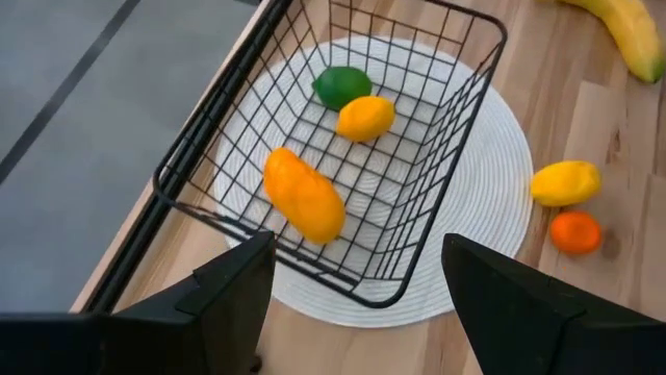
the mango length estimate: 11.1 centimetres
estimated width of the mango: 5.7 centimetres
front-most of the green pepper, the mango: the mango
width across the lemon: 6.2 centimetres
